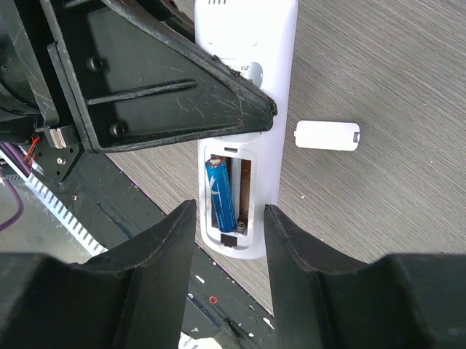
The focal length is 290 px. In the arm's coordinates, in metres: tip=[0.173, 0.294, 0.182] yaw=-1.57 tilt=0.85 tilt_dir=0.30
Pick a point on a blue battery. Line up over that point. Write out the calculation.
Blue battery: at (215, 166)
Where the gripper would land: (228, 208)
Error right in the image ≈ -0.003 m
Error up in the image ≈ 0.022 m
Image right, in the arm's axes = (cos(yaw), sin(yaw)) = (cos(-1.57), sin(-1.57)) = (0.001, -1.000)
Image up, in the arm's axes = (-sin(yaw), cos(yaw)) = (1.000, 0.001)
Move = error right × image right + error up × image up = -0.003 × (0.001, -1.000) + 0.022 × (1.000, 0.001) = (0.022, 0.003) m
Goal = tip + move = (0.173, 0.294) + (0.022, 0.003) = (0.195, 0.297) m
Length of the move = √(0.022² + 0.003²) = 0.022 m
Already lined up (within 0.02 m)? 0.022 ≥ 0.02, so no
